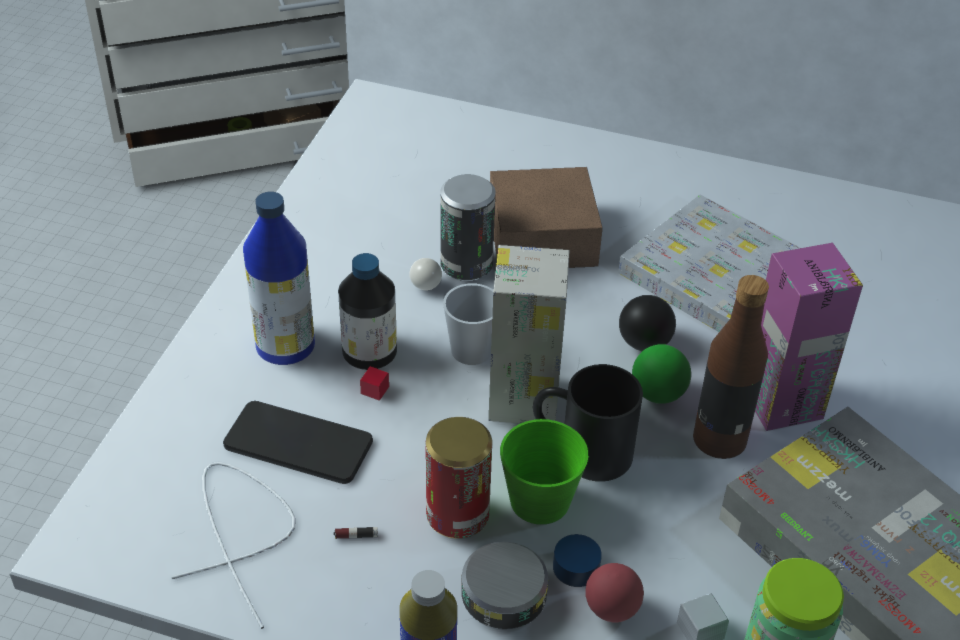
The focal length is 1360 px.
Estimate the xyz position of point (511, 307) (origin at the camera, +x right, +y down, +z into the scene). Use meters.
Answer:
(0.032, -0.013, 1.396)

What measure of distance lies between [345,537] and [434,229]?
503 millimetres

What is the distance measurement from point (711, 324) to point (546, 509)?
1.215ft

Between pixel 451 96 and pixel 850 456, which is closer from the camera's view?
pixel 850 456

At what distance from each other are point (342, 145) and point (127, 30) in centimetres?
90.1

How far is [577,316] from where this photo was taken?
164.6cm

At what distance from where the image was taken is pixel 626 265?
5.525ft

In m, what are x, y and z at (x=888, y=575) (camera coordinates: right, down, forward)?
(0.394, 0.247, 1.311)

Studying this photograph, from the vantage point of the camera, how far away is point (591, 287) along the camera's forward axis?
1.684 metres

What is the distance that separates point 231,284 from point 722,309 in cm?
59.8

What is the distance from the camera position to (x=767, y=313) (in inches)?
57.47

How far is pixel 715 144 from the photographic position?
6.160 ft

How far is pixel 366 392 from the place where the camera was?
5.049 ft

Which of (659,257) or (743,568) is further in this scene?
(659,257)

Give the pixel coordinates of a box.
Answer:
(701, 259)

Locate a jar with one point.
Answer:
(797, 603)

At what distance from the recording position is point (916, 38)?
5.513 ft

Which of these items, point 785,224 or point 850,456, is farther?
point 785,224

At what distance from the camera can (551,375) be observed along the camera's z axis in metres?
1.461
